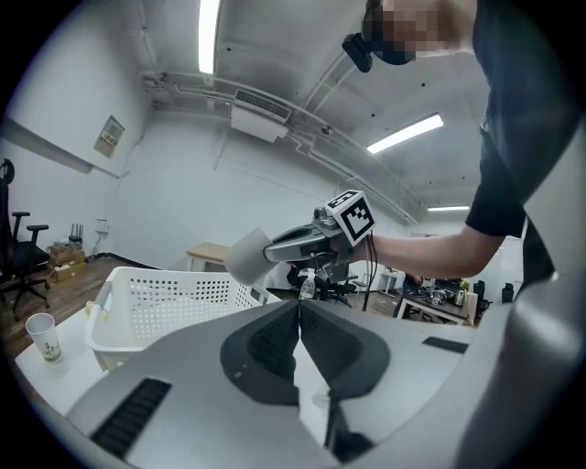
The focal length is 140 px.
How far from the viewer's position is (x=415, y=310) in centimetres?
206.5

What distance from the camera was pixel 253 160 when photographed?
7.952 ft

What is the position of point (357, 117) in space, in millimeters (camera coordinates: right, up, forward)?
(1212, 2256, 2082)

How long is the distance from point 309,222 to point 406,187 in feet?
9.14

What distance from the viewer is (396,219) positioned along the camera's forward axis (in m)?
4.31

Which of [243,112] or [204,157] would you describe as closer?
[243,112]

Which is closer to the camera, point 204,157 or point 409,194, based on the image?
point 204,157

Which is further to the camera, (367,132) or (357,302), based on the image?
(357,302)

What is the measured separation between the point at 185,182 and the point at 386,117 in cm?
383.6

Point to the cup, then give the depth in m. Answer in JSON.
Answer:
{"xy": [244, 256], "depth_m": 0.214}

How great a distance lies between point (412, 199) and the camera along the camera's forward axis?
13.259 feet

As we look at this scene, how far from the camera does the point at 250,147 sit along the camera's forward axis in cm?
237.9

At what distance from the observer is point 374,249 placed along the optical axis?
9.76 inches

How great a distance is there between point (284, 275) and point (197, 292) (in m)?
2.57

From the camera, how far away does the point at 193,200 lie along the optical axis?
6.745 ft

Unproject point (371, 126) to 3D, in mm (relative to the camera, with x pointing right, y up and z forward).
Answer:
(1547, 2172, 2183)

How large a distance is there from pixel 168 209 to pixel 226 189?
1.09 meters

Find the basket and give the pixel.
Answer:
(151, 301)

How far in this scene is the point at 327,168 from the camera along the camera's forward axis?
3081mm
